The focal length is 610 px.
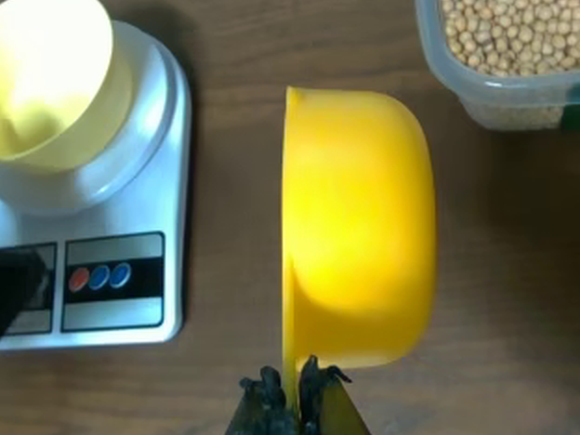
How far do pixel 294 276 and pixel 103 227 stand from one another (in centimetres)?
28.5

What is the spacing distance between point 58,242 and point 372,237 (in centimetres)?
30.9

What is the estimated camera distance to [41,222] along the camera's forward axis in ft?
1.23

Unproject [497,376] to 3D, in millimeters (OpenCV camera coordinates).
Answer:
(100, 77, 294)

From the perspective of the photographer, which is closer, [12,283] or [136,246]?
[12,283]

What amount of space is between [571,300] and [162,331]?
213 mm

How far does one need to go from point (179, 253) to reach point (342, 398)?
0.901 ft

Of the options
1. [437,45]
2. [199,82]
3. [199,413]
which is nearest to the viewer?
[437,45]

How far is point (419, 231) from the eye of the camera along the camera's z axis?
10.3 centimetres

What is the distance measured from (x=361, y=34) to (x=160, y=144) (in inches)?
5.78

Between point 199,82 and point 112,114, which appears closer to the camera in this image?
point 112,114

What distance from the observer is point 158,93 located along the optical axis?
14.58 inches

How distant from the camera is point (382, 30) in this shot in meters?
0.39

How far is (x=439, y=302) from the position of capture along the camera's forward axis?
0.31 metres

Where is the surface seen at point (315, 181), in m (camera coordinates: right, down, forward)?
(0.004, -0.006, 0.102)

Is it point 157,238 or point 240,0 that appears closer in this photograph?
point 157,238

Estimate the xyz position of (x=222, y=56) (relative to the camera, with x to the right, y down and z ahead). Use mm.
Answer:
(-47, -111, 416)

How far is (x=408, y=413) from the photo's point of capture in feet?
0.98

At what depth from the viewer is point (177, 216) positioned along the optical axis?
0.35 metres

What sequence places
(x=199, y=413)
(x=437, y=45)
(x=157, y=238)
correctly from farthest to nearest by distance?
(x=157, y=238) → (x=199, y=413) → (x=437, y=45)

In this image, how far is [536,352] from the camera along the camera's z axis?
0.29 m

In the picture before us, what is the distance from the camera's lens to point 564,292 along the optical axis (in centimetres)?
30.0

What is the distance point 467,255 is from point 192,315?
0.16 metres
